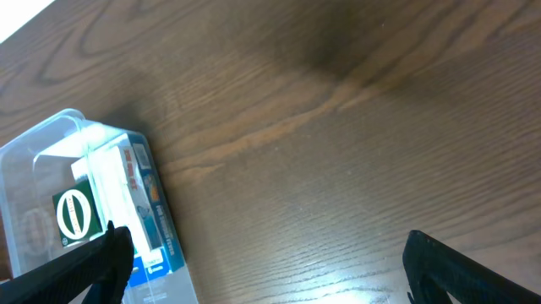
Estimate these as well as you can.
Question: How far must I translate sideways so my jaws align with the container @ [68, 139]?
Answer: Left by 22.3 centimetres.

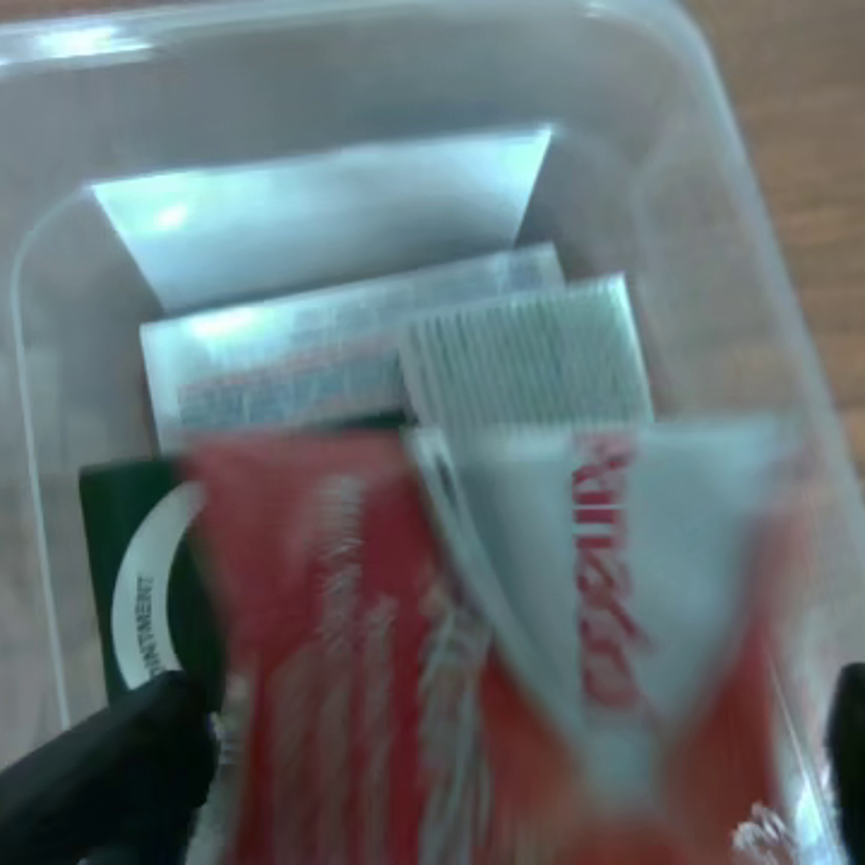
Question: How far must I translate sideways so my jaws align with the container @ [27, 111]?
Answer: Left by 7.3 centimetres.

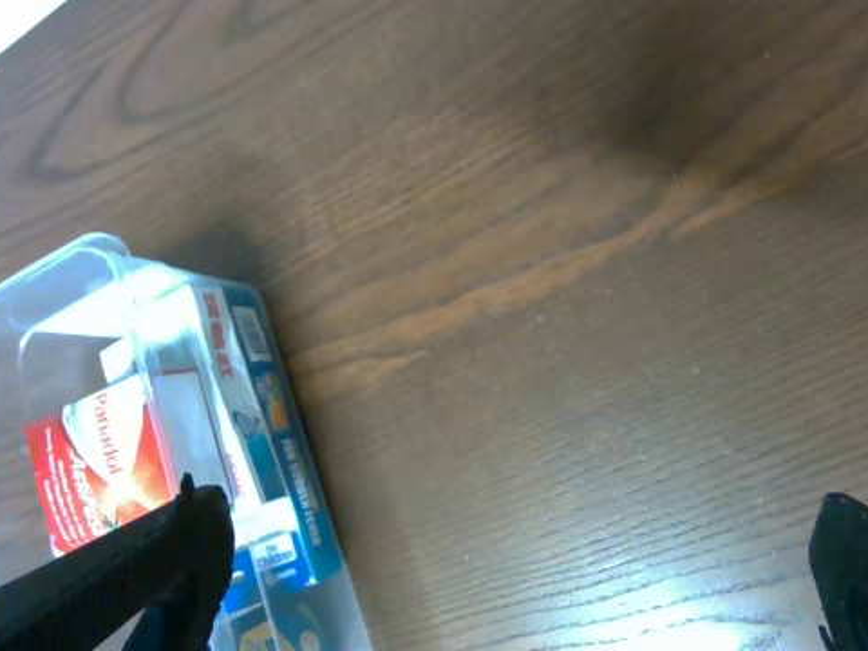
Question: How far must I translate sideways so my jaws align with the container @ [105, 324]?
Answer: Left by 23.5 centimetres.

